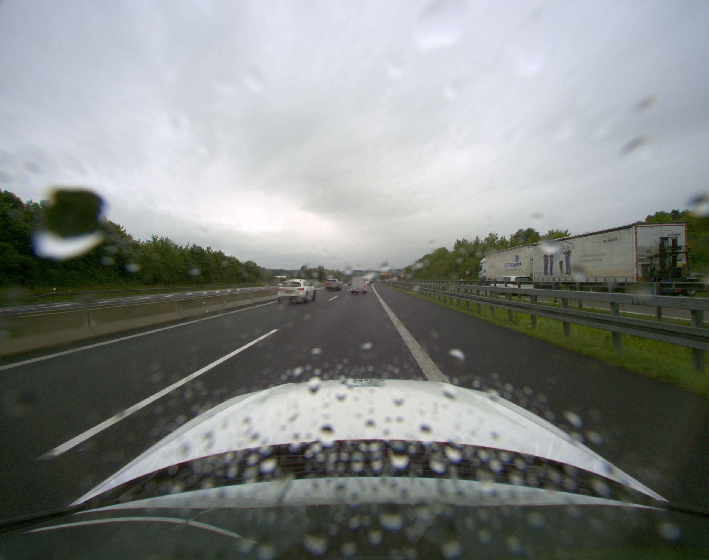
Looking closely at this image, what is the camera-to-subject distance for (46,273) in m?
32.0

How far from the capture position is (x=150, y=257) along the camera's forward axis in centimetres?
5178

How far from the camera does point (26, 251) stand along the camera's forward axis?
1195 inches

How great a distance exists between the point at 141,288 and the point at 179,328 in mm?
48363

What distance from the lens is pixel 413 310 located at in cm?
1266

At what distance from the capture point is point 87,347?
639cm

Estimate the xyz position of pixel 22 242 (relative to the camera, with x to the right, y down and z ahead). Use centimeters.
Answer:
(-3823, -397, 3008)

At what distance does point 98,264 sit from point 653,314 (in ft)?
187

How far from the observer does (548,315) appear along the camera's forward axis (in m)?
6.88

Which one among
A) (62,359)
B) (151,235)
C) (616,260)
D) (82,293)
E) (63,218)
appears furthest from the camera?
(151,235)

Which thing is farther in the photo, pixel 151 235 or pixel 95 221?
pixel 151 235

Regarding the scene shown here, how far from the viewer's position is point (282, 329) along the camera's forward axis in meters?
8.37

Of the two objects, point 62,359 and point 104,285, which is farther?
point 104,285

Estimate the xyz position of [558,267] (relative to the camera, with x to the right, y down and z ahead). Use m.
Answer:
(14.34, -0.82, 19.13)

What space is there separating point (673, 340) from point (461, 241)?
79493 mm

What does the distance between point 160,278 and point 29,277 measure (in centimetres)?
2095

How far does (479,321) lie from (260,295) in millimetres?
15463

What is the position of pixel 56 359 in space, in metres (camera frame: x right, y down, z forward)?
(-6.23, 1.64, 5.45)

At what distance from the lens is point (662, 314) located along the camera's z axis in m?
7.25

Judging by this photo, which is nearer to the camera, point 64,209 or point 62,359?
point 62,359

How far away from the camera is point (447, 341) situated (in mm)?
6345

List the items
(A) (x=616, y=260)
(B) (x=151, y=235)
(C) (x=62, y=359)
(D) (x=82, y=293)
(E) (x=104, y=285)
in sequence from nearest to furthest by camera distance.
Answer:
(C) (x=62, y=359) → (A) (x=616, y=260) → (D) (x=82, y=293) → (E) (x=104, y=285) → (B) (x=151, y=235)

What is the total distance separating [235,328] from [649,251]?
19.0m
